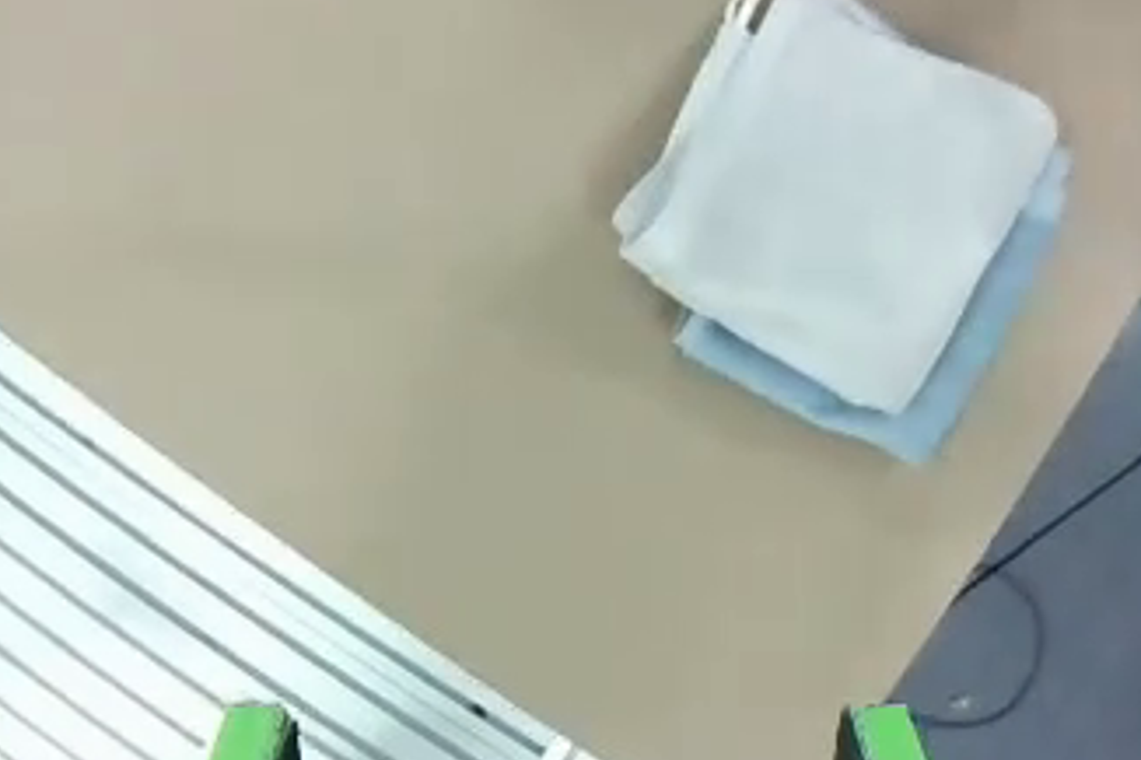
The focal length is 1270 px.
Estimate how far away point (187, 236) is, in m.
0.65
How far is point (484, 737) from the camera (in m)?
0.78
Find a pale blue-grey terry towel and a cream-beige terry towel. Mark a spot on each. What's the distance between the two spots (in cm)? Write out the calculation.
Pale blue-grey terry towel: at (964, 351), depth ≈ 62.6 cm
Cream-beige terry towel: at (848, 190), depth ≈ 64.2 cm
Difference in the image plane ≈ 10.1 cm
Depth difference = 64.2 − 62.6 = 1.6 cm
Straight-line distance = √(difference in the image plane² + depth difference²) = √(10.1² + 1.6²) = 10.2 cm
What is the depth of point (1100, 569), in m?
1.55
